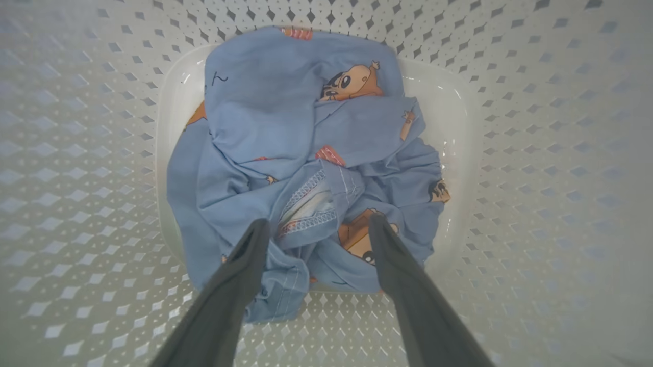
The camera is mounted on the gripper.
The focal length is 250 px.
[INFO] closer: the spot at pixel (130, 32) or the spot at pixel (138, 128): spot at pixel (130, 32)
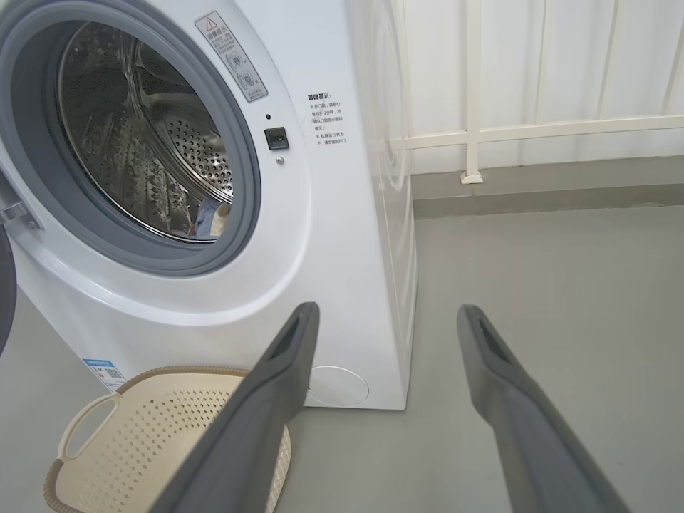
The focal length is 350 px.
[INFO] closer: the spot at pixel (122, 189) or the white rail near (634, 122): spot at pixel (122, 189)
